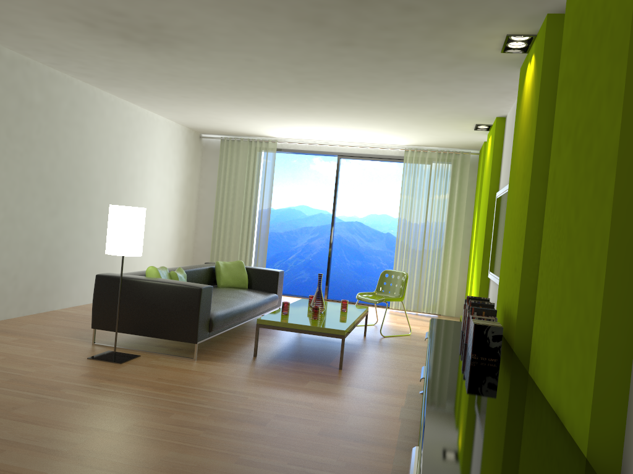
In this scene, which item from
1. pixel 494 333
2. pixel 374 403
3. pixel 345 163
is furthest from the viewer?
pixel 345 163

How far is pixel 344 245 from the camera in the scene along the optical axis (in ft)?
50.1

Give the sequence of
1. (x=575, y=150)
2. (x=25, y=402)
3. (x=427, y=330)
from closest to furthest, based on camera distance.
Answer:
(x=575, y=150)
(x=25, y=402)
(x=427, y=330)

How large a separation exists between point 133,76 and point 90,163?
1366 mm

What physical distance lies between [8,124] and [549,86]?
4.82 metres

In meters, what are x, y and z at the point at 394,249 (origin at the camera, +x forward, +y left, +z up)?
(15.03, -2.13, -0.35)

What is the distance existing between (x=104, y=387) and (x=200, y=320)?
1082 millimetres

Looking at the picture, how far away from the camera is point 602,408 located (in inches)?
67.2

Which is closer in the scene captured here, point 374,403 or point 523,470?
point 523,470

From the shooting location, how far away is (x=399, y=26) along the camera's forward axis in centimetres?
375

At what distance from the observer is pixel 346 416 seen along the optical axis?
3594 millimetres

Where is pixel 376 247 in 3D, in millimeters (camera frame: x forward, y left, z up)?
(15127, -1646, -299)

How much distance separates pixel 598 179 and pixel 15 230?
5.41m

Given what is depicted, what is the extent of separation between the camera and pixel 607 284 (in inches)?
67.1

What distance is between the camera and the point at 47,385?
365cm

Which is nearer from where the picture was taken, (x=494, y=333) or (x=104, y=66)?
(x=494, y=333)

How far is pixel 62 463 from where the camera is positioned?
258 cm

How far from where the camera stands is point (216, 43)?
4.47 m

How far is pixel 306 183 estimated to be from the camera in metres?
15.3

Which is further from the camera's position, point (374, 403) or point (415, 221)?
point (415, 221)

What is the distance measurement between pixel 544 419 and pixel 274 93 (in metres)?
4.75

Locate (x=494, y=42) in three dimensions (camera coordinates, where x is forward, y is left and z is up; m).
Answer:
(3.87, -1.25, 1.38)

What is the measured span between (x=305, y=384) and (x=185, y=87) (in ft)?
12.1
